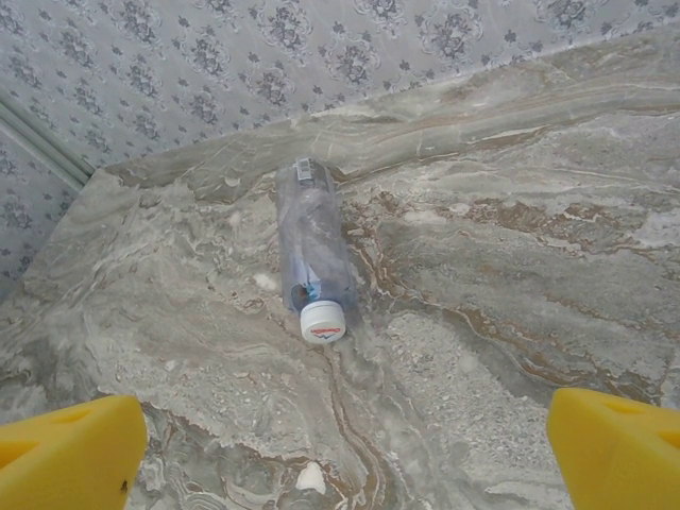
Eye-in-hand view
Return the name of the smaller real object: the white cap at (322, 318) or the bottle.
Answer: The white cap
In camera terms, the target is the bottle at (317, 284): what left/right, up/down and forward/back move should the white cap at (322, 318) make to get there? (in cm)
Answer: Left: 0 centimetres; up: 2 centimetres; forward: 2 centimetres
